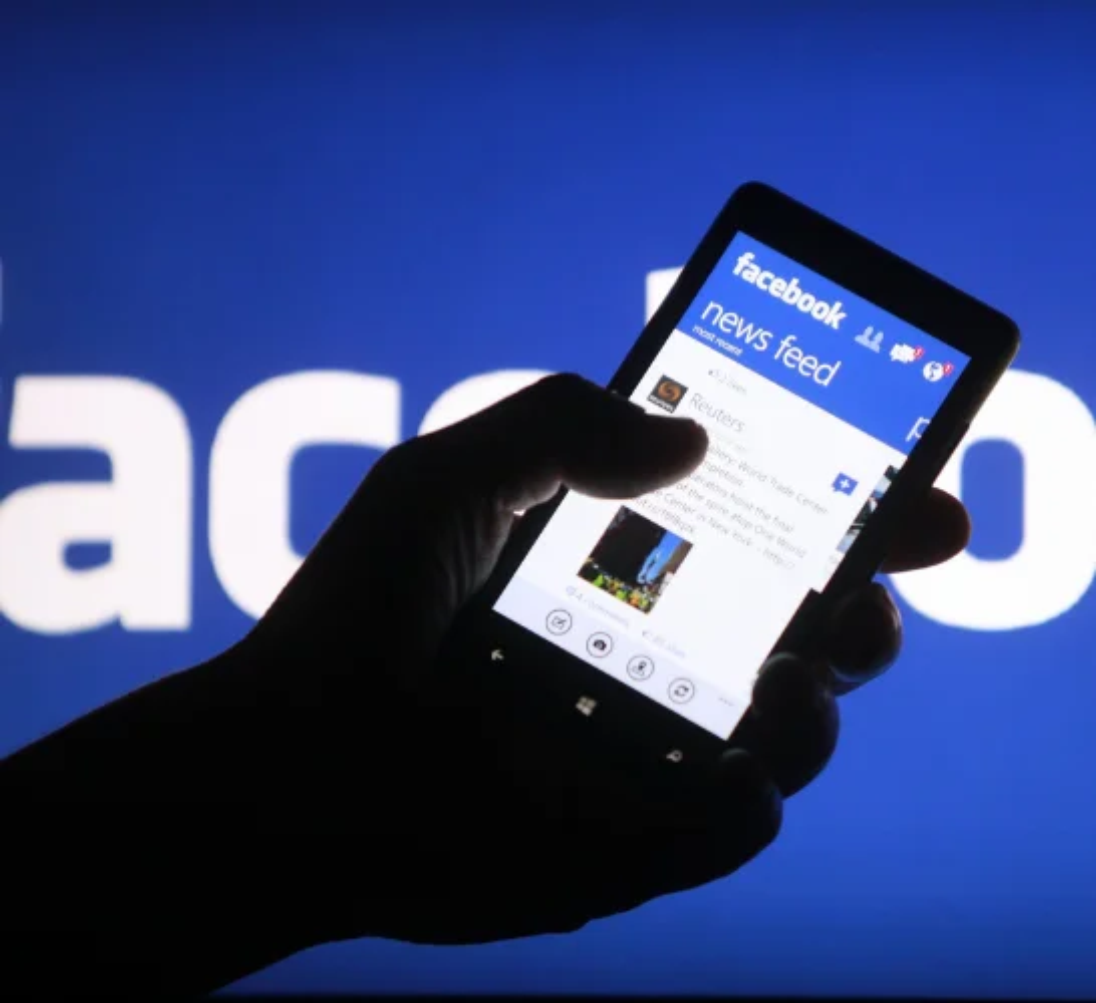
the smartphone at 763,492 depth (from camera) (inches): 14.5
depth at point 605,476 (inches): 14.2
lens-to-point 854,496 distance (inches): 14.4
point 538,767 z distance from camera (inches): 13.8
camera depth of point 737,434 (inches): 14.6
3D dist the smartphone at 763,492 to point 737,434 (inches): 0.6
